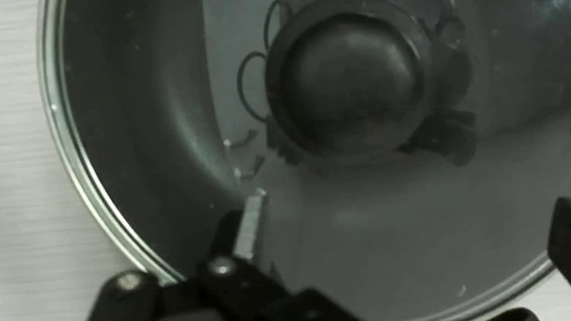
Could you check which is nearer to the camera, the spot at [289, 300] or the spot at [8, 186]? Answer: the spot at [289, 300]
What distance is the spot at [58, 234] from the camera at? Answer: around 0.37 m
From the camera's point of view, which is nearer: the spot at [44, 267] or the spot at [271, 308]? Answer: the spot at [271, 308]
